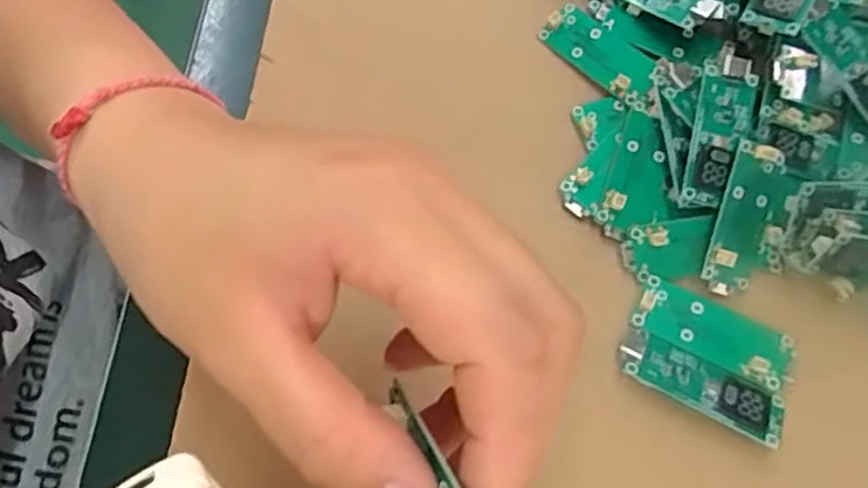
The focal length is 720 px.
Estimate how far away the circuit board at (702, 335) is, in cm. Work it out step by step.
Edge pixels: (639, 299), (790, 369)
Physical size ≈ 5.4 cm
Apparent size = √((790 - 639)² + (369 - 299)²) = 166 px
Depth = focal length × physical size / apparent size = 720 × 5.4 / 166 = 23.4 cm
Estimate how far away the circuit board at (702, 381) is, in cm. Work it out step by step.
Edge pixels: (619, 344), (783, 427)
Physical size ≈ 5.8 cm
Apparent size = √((783 - 619)² + (427 - 344)²) = 184 px
Depth = focal length × physical size / apparent size = 720 × 5.8 / 184 = 22.7 cm
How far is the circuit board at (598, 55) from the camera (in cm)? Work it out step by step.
Edge pixels: (546, 22), (648, 100)
Physical size ≈ 4.9 cm
Apparent size = √((648 - 546)² + (100 - 22)²) = 128 px
Depth = focal length × physical size / apparent size = 720 × 4.9 / 128 = 27.6 cm
